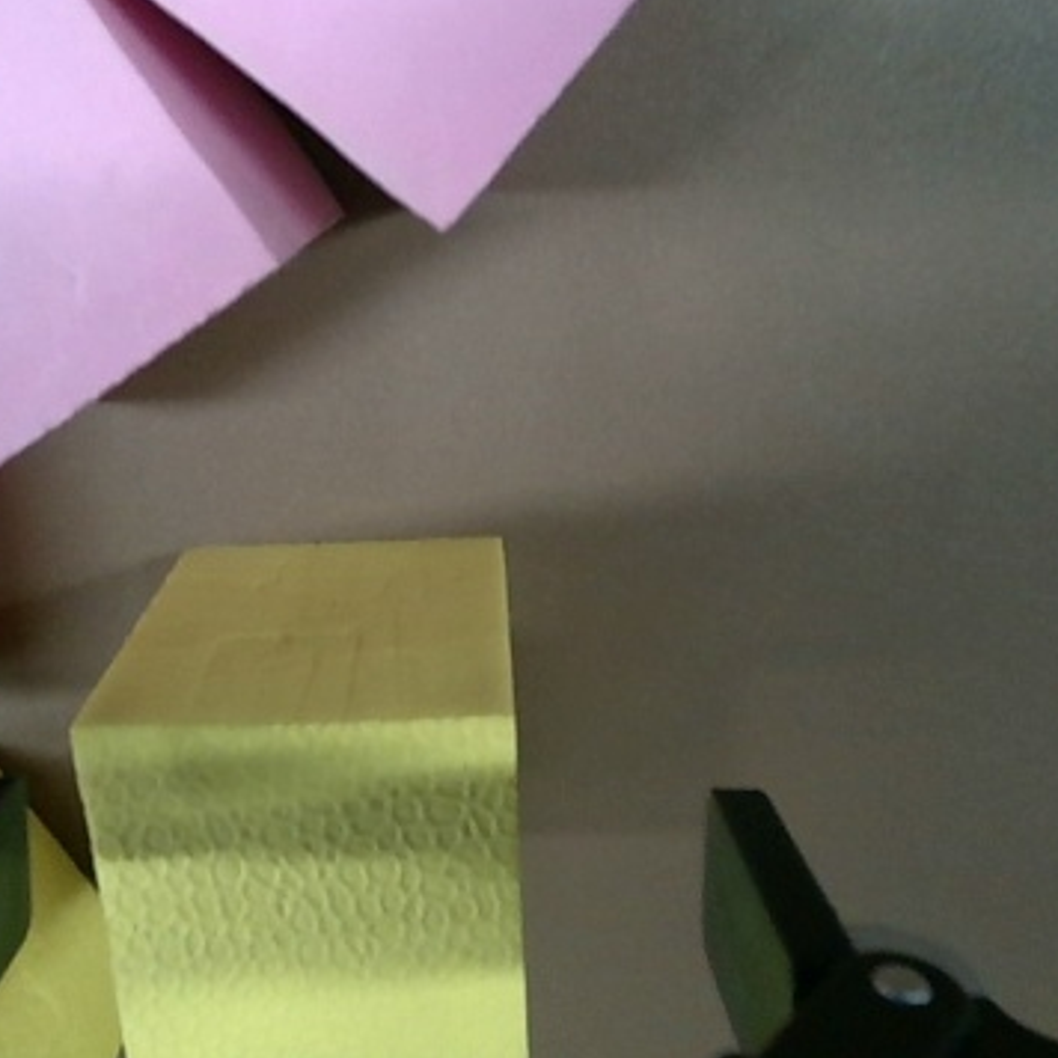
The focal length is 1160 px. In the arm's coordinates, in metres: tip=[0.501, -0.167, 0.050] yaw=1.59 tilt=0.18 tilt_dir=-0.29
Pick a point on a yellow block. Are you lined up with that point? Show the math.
Yellow block: at (295, 741)
Going straight down, the gripper lands at: (367, 846)
Offset right in the image ≈ -0.009 m
Offset up in the image ≈ 0.020 m
Image right, in the arm's axes = (cos(yaw), sin(yaw)) = (cos(1.59), sin(1.59)) = (-0.019, 1.000)
Image up, in the arm's axes = (-sin(yaw), cos(yaw)) = (-1.000, -0.019)
Move = offset right * image right + offset up * image up = -0.009 * (-0.019, 1.000) + 0.020 * (-1.000, -0.019) = (-0.020, -0.009) m
New position = tip + move = (0.501, -0.167) + (-0.020, -0.009) = (0.481, -0.176) m
Distance to move = sqrt((-0.020)^2 + (-0.009)^2) = 0.022 m
Lined up (within 0.02 m)? 0.022 >= 0.02, so no
